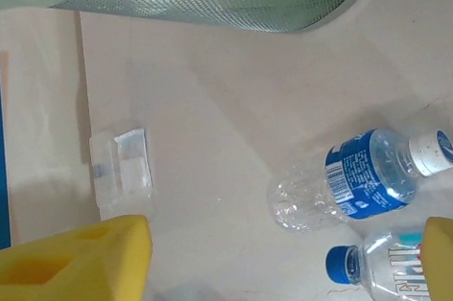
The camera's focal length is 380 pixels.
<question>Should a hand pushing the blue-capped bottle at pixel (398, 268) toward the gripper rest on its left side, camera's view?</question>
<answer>no</answer>
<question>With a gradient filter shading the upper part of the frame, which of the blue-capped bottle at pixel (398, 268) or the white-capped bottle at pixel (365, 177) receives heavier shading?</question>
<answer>the white-capped bottle</answer>
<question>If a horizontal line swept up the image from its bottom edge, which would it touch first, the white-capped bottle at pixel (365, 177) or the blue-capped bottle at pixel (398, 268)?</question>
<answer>the blue-capped bottle</answer>
